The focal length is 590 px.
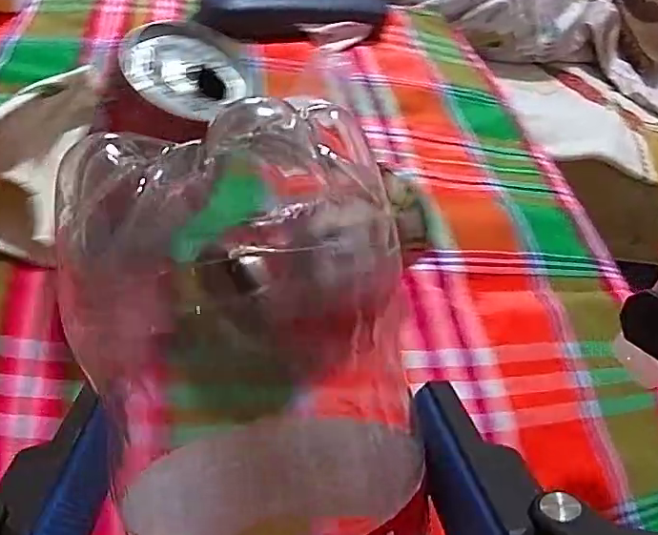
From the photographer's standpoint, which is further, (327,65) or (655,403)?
(327,65)

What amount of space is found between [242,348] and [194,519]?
2.9 cm

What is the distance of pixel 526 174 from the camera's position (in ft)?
1.158

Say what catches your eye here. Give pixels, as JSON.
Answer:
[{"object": "empty clear cola bottle", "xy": [240, 324]}]

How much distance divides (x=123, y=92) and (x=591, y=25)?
0.858 m

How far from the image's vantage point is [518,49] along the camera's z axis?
707 mm

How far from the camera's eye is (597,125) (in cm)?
69.7

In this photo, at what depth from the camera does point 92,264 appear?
9.3 cm

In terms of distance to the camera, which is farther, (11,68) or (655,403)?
(11,68)

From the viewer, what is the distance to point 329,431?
0.090 metres

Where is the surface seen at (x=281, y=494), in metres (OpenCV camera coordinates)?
(-0.007, 0.035, 0.086)

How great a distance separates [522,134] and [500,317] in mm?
178

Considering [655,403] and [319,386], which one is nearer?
[319,386]

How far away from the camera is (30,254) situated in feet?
0.680

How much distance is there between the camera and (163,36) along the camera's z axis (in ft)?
0.586

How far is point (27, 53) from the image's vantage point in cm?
29.6

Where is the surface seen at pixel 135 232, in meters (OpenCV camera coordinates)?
(-0.031, -0.006, 0.091)

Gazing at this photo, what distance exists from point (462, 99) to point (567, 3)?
0.492 metres
